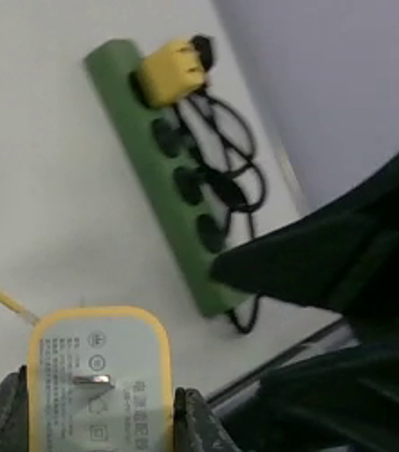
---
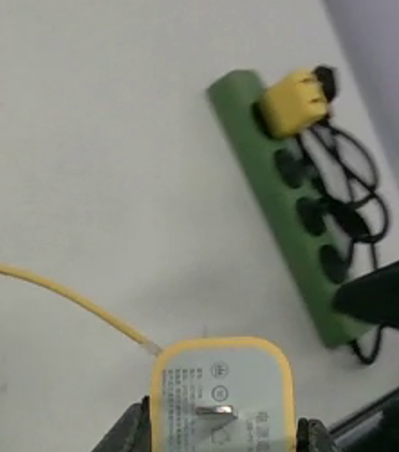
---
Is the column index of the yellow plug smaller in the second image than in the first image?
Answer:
no
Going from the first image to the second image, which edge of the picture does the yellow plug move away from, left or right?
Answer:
left
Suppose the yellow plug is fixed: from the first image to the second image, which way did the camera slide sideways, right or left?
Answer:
left
